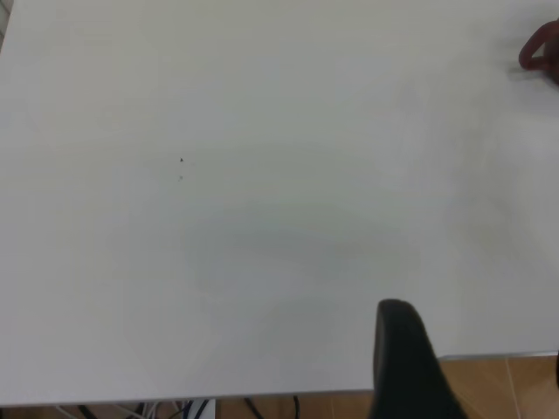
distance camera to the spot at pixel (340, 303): 46.9 centimetres
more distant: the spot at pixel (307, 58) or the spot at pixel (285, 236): the spot at pixel (307, 58)
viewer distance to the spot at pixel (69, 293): 47.8 centimetres
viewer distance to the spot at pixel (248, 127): 54.8 centimetres
